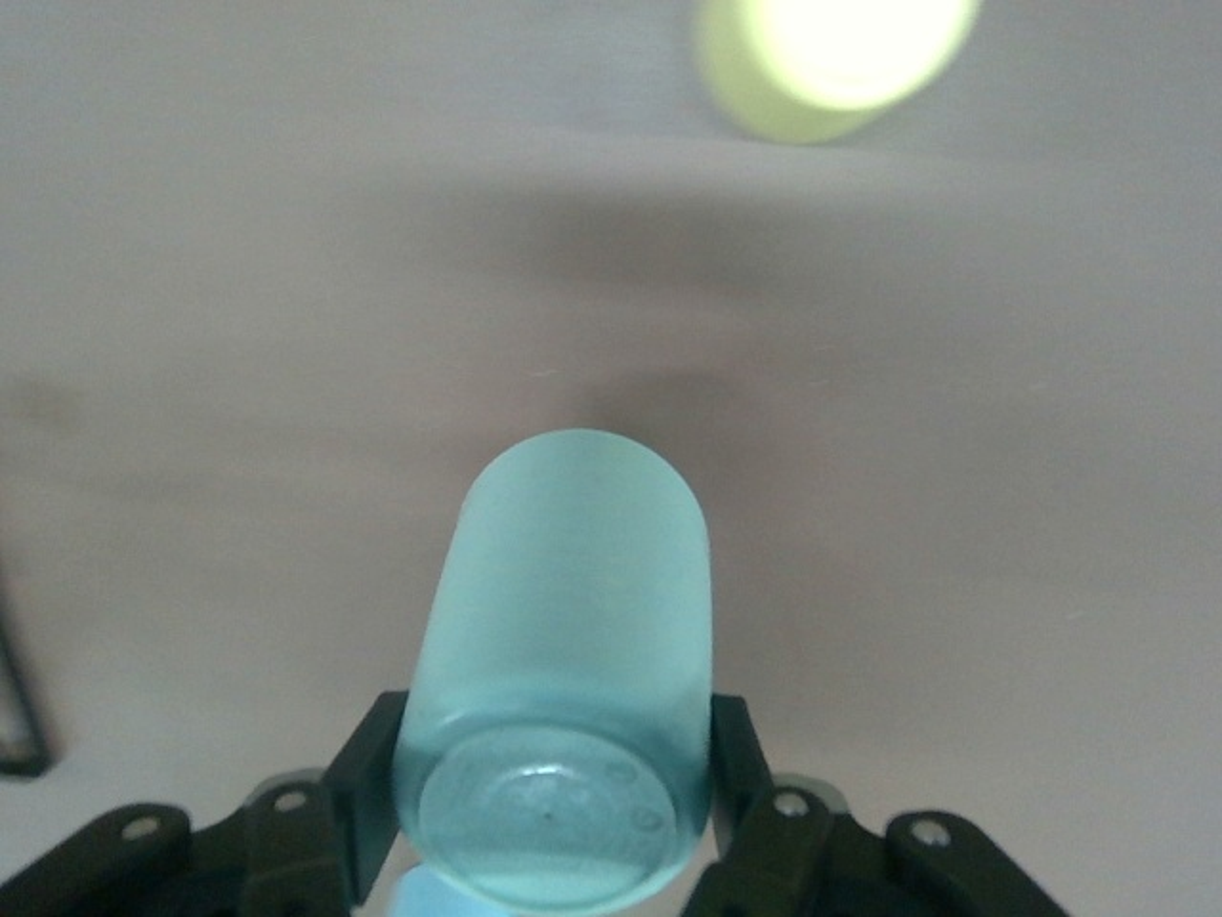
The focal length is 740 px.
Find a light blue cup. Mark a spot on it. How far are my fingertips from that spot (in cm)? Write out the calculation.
Where the fingertips would meet: at (567, 730), depth ~ 16.4 cm
Light blue cup: at (554, 749), depth ~ 12.4 cm
Ahead = object depth - fingertip depth = 12.4 - 16.4 = -4.0 cm
Right of the fingertips ~ 0.1 cm
Down from the fingertips ~ -1.1 cm
Distance = sqrt(ahead**2 + right**2 + down**2) = sqrt((-4.0)**2 + 0.1**2 + (-1.1)**2) = 4.1 cm
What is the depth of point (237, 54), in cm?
27.1
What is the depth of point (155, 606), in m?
0.38
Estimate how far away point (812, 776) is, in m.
0.39
